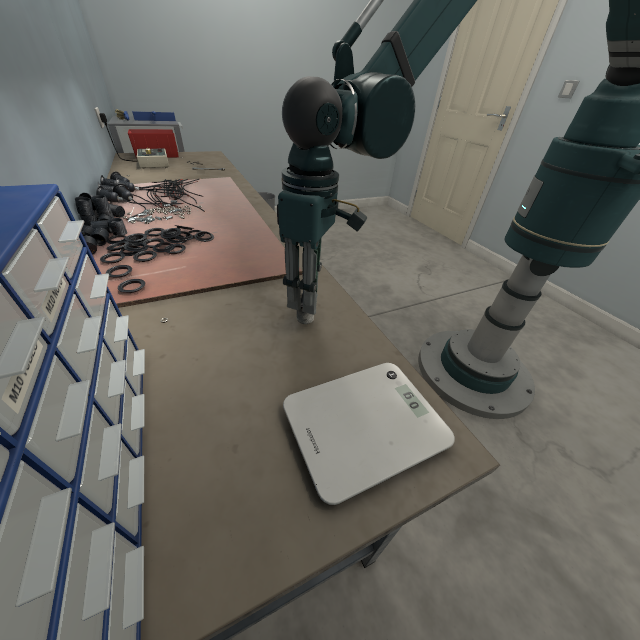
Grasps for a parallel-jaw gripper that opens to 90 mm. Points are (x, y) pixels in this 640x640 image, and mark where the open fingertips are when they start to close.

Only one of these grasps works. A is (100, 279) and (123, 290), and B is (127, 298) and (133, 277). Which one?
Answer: B

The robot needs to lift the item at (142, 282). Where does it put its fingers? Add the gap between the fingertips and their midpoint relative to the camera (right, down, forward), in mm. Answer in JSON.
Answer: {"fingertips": [[113, 292], [150, 282]], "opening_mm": 78, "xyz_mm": [-436, -76, 671]}

